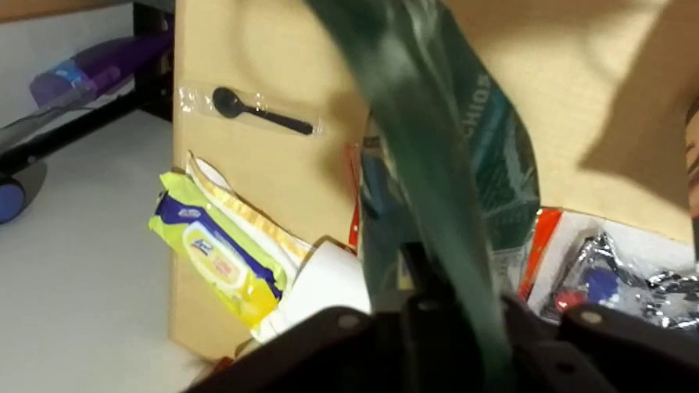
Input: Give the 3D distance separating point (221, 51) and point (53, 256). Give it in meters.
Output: 0.63
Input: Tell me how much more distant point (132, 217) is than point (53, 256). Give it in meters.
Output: 0.16
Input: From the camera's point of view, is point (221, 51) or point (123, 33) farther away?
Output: point (123, 33)
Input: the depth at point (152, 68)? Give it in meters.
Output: 1.68
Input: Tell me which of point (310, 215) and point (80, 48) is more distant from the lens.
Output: point (80, 48)
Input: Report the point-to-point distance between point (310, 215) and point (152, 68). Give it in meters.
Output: 1.18
